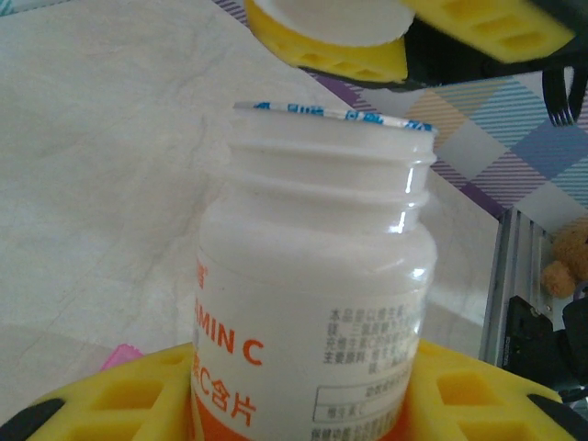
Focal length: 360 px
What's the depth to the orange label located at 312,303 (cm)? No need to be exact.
Roughly 6 centimetres.
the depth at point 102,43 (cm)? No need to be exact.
Point 102,43 sits about 46 centimetres away.
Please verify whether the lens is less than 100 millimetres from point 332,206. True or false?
true
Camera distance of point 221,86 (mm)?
The camera is 514 millimetres from point 221,86.
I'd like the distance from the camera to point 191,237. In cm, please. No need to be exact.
37 centimetres.
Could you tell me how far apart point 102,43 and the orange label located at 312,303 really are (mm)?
It's about 535 millimetres.
